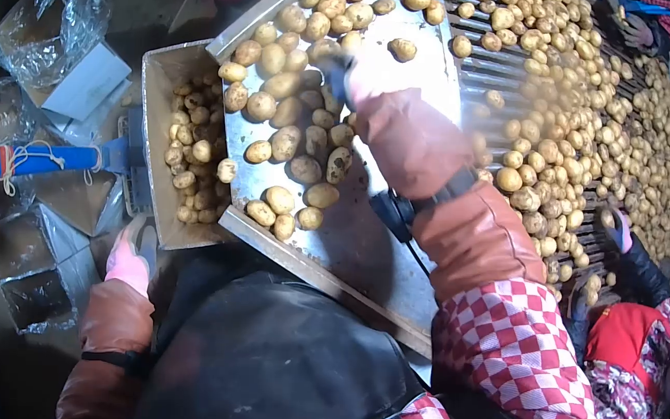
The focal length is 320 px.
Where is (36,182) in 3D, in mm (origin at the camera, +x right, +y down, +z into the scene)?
(-1104, -129, 787)

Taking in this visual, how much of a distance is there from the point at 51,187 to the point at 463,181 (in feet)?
4.585

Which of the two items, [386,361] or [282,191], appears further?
[282,191]

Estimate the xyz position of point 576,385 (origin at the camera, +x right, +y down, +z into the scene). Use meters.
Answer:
(0.176, 0.116, 0.148)

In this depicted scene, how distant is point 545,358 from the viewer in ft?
0.574

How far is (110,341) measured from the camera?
0.307 meters

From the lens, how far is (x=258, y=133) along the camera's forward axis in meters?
0.507

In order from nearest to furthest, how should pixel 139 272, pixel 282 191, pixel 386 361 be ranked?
pixel 386 361 → pixel 139 272 → pixel 282 191

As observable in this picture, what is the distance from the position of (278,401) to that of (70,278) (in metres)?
1.221

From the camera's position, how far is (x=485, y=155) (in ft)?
1.875

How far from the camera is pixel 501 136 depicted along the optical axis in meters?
0.615

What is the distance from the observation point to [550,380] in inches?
5.96

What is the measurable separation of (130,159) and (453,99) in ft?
2.840

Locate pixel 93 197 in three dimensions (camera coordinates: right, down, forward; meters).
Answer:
(-0.908, -0.065, 0.950)

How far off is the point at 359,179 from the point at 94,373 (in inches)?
20.07

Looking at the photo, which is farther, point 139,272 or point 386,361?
point 139,272

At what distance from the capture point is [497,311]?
23.7cm

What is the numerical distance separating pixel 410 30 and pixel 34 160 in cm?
79.4

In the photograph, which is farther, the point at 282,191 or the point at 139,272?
the point at 282,191

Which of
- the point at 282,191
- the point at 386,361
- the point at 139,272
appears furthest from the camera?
the point at 282,191

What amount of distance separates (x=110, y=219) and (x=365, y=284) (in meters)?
0.912

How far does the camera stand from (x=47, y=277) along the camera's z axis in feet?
2.902

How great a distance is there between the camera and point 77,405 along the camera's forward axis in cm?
21.7
